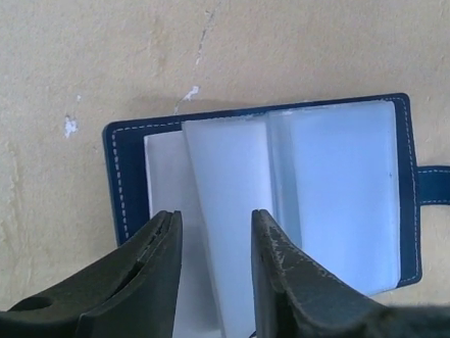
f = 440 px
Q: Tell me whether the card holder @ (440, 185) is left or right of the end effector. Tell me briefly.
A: Right, no doubt.
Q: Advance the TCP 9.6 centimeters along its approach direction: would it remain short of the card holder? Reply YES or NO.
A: NO
